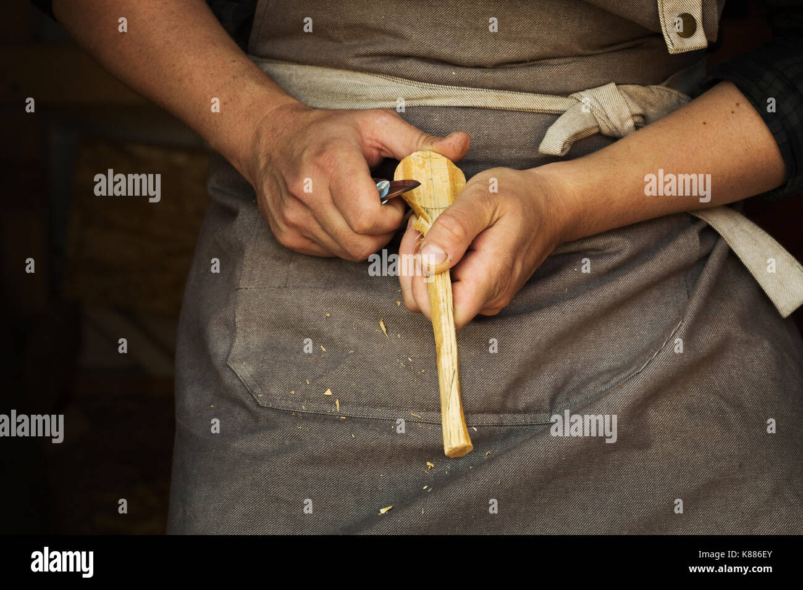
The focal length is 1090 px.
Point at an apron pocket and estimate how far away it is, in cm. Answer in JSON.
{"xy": [498, 352], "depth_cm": 79.2}
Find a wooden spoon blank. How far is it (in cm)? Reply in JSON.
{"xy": [439, 286], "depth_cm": 71.3}
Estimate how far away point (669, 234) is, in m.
0.85
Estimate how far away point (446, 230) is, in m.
0.70
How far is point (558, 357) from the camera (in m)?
0.80
